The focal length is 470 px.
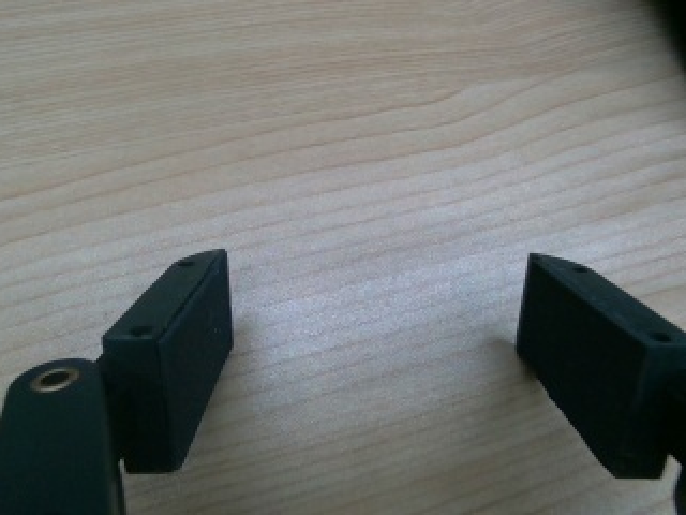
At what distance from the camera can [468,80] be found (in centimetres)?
15.5

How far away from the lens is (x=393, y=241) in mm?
124

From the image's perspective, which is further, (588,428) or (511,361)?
(511,361)

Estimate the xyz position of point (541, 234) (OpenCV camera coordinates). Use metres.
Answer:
(0.054, -0.006, 0.127)

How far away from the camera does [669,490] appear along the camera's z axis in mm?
86

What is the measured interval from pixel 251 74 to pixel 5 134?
3.01 inches

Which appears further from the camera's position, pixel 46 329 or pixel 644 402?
pixel 46 329

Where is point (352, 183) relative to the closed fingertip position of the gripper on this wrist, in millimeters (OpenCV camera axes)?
(-4, -29, 19)

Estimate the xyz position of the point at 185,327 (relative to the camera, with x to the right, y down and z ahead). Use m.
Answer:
(-0.024, 0.011, 0.071)

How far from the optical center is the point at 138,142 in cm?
13.6

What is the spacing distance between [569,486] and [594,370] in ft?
0.134

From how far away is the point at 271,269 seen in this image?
0.119 meters

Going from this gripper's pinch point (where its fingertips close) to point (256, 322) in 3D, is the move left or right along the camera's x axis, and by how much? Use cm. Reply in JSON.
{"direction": "left", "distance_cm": 2.8}

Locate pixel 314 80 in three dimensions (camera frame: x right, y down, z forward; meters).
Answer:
(-0.010, -0.058, 0.152)

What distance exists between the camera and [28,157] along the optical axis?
13.2cm

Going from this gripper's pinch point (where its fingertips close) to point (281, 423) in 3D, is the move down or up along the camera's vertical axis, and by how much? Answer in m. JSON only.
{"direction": "down", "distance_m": 0.029}

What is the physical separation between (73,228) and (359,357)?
8.2cm

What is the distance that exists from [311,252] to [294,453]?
49mm

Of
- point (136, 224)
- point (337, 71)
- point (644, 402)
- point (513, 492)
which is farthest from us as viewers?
point (337, 71)

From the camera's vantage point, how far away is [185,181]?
0.428 ft

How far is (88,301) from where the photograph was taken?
11.2cm

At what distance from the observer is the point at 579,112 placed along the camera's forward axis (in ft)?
0.490

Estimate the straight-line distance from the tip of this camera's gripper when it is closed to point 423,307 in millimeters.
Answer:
14

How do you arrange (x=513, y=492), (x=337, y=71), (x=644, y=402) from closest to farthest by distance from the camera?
(x=644, y=402)
(x=513, y=492)
(x=337, y=71)

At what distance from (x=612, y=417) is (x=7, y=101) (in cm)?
17.7

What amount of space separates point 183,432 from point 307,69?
123 millimetres
